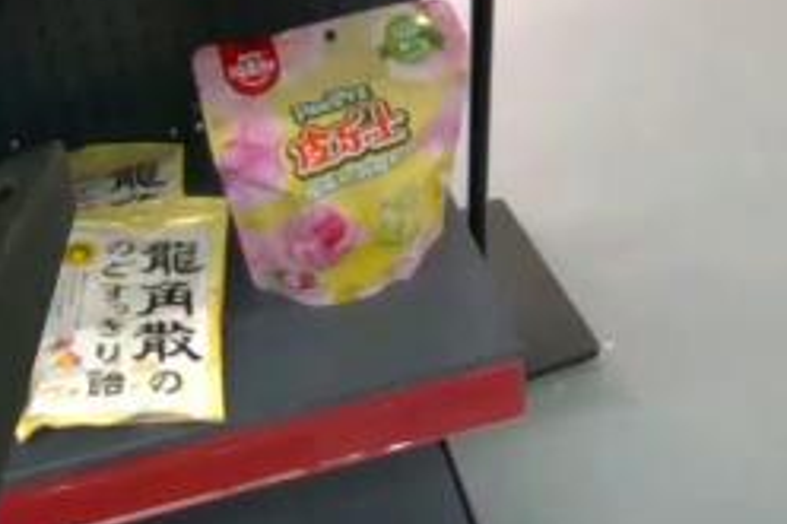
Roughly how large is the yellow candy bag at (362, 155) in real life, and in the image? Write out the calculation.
Real span: about 16.0 cm
Edge pixels: (223, 186), (458, 134)
Span in pixels = sqrt((458 - 223)^2 + (186 - 134)^2) = 241 px
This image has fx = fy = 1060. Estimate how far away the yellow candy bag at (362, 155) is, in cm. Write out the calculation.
Depth = focal length * real span / span in pixels = 1060 * 16.0 / 241 = 70.4 cm
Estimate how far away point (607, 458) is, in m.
1.309
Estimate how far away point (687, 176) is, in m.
1.698
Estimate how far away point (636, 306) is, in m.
1.493
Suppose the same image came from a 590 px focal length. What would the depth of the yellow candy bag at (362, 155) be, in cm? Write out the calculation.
Depth = focal length * real span / span in pixels = 590 * 16.0 / 241 = 39.2 cm
